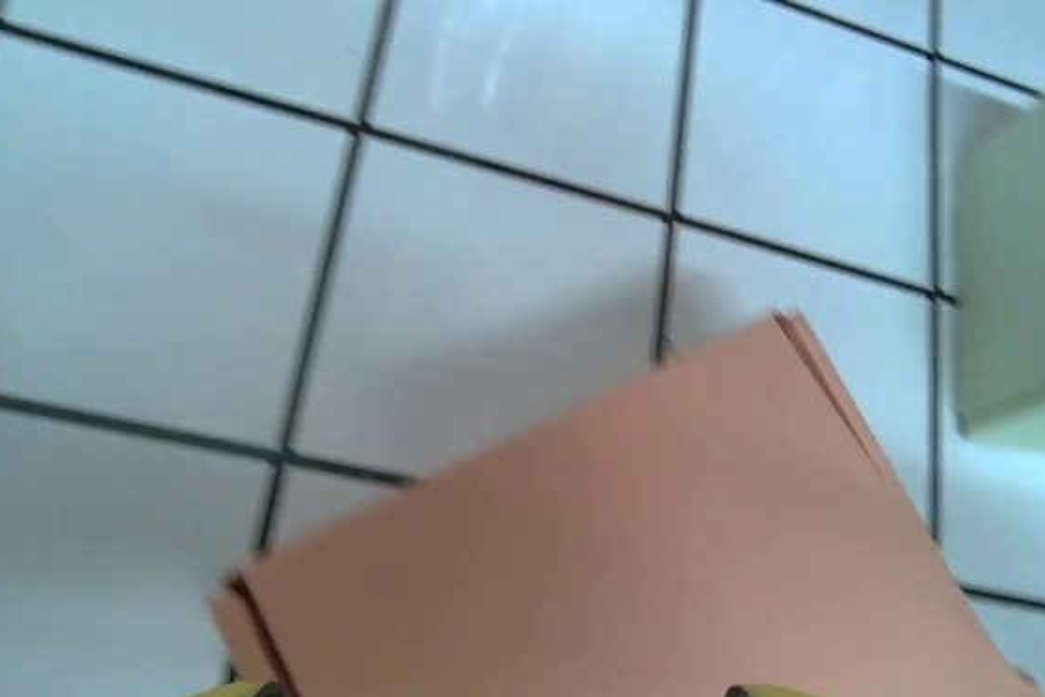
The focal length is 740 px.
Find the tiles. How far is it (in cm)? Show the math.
Location: (517, 75)
Opposite edges: (385, 74), (673, 101)
Span in the image = √((673 - 385)² + (101 - 74)²) = 289 px
Real span ≈ 9.5 cm
Depth = focal length × real span / span in the image = 740 × 9.5 / 289 = 24.3 cm
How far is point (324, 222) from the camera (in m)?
0.205
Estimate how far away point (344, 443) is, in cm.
19.3
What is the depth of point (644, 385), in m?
0.179
